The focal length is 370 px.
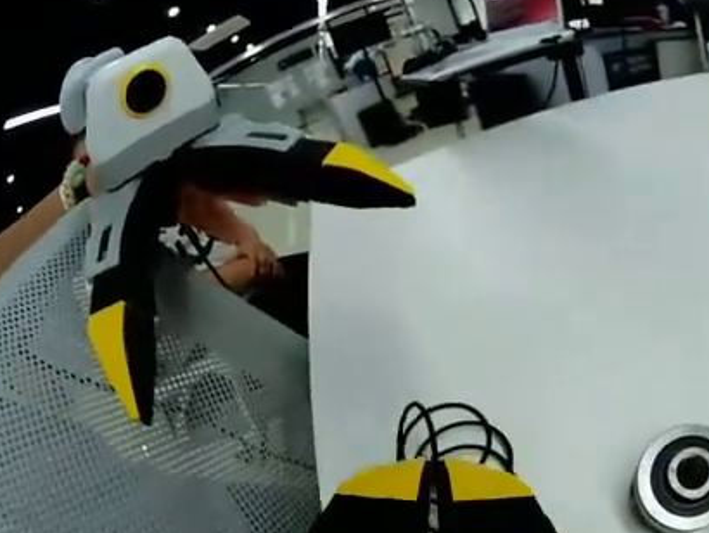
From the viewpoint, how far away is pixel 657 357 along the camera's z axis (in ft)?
0.393

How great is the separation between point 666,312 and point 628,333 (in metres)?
0.025

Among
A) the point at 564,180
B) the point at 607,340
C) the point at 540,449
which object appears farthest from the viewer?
the point at 564,180

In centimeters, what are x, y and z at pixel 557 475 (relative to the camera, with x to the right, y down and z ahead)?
(7.5, 8.3, 11.0)

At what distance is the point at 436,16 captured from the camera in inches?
144.98

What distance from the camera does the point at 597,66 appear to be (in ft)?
4.120

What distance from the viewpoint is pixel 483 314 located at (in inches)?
7.82

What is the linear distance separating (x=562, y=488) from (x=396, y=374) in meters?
0.108

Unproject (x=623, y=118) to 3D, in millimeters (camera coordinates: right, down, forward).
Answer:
(313, -187, 328)

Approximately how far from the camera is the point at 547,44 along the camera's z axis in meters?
0.419

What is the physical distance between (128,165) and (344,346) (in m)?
0.170

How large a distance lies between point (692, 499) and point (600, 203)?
0.221m

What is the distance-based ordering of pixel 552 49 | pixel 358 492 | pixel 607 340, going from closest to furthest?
pixel 358 492
pixel 607 340
pixel 552 49

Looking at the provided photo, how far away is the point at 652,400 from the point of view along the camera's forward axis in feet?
0.353

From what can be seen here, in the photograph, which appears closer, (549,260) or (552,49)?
(549,260)

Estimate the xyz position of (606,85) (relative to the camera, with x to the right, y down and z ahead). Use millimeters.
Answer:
(1144, -896, 1289)

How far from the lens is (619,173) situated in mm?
241

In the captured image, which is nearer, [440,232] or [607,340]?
[607,340]

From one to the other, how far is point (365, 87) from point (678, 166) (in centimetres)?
306.6

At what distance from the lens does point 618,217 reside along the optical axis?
0.203 meters

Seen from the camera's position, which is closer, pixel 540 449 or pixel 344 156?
pixel 540 449

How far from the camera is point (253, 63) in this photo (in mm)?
4049

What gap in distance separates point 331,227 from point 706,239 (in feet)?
1.147
